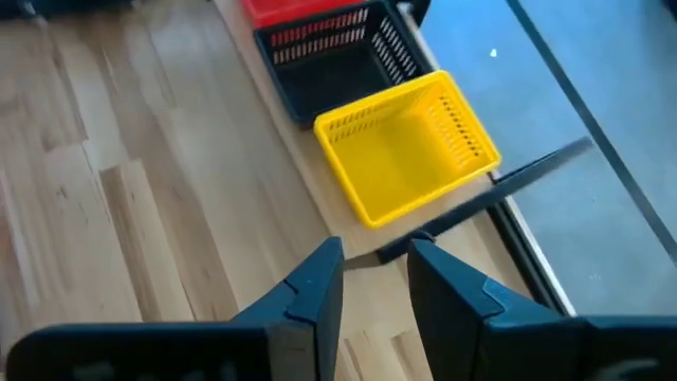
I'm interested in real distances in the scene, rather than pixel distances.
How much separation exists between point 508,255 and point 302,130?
0.305 meters

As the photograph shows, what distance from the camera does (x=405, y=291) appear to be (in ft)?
1.303

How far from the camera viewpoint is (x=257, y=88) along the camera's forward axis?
44.2 cm

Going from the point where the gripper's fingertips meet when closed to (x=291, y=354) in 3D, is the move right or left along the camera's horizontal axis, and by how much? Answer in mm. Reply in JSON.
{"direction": "left", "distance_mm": 17}

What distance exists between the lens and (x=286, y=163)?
419mm

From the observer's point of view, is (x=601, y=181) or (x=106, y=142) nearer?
(x=106, y=142)

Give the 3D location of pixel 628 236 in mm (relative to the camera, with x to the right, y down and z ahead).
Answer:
(1244, 200, 1495)

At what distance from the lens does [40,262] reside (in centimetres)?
34.0

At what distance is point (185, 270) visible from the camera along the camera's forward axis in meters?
0.362

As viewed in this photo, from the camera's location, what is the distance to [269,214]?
39.6 centimetres

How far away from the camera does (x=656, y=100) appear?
1782mm

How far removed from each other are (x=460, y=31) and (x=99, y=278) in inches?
71.19

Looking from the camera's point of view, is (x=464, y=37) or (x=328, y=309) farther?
(x=464, y=37)

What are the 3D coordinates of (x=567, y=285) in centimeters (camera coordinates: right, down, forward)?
(89.4, 38.0, 137.4)

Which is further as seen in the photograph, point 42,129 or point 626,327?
point 42,129

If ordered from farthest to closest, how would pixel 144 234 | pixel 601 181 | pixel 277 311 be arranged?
pixel 601 181
pixel 144 234
pixel 277 311

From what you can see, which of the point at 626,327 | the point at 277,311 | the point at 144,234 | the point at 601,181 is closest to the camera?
the point at 626,327

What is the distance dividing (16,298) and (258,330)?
0.436 meters

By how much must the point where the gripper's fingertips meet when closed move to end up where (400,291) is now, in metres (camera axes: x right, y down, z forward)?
(0.052, 0.098, 0.287)

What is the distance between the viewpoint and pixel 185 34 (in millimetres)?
447

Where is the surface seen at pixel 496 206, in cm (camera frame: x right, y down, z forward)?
(19.0, 2.0, 43.3)

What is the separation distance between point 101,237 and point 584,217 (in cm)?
172.2

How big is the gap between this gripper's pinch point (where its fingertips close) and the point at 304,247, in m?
0.293

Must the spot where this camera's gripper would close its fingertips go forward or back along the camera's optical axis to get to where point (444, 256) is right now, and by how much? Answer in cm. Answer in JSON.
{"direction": "back", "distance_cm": 2.0}

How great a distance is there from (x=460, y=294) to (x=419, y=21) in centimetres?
54.3

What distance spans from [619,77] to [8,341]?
94.60 inches

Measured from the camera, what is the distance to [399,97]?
0.368 metres
